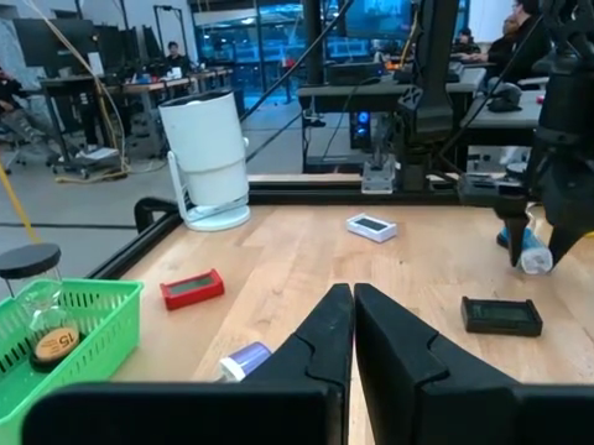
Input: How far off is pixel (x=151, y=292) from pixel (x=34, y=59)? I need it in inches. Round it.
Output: Approximately 158 in.
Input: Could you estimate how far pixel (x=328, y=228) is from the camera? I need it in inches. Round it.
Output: Approximately 23 in.
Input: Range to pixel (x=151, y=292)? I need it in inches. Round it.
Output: Approximately 18 in.
